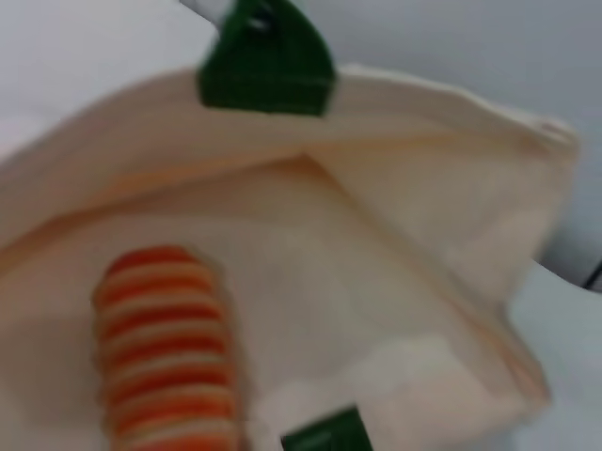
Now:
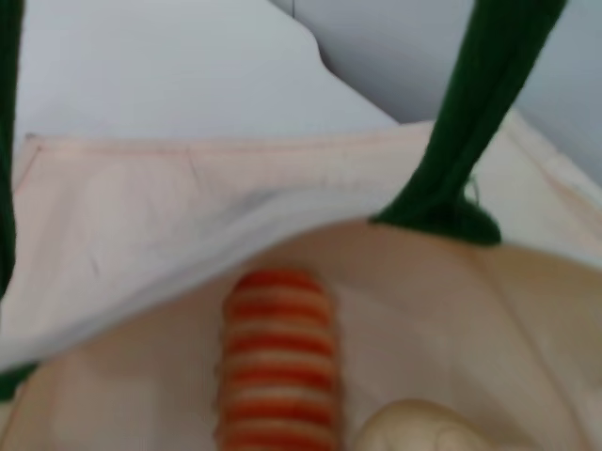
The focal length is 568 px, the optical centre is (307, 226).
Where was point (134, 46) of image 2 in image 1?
[18, 38]
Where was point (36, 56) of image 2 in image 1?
out of view
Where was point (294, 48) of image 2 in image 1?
[191, 36]
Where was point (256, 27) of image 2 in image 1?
[150, 16]
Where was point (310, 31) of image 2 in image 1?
[209, 20]
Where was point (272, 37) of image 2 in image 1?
[167, 25]
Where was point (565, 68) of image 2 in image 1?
[451, 36]
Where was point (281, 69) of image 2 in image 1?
[177, 56]
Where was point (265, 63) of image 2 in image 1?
[160, 51]
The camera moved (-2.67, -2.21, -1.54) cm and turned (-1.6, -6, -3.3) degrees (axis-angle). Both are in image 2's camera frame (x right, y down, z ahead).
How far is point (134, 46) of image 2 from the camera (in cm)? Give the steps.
Same point in image 1: (18, 38)
Lens distortion: small
With the camera's turn undone = (18, 38) rotated by (1.6, 6, 3.3) degrees = (98, 15)
Disparity in x = 98 - 134 = -36 px
Pixels from centre = 98 - 307 = -209 px
Depth = (focal length · move right - pixels from centre · move ahead) / disparity = (568 · (-2.67) - (-209) · (-1.54)) / (-36) = (-1516.56 - 321.86) / (-36) = -1838.42 / (-36) = 51.1 cm
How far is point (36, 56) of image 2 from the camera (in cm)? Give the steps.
Same point in image 1: out of view, so can't triangulate
Depth by eye ≈ 50.5 cm
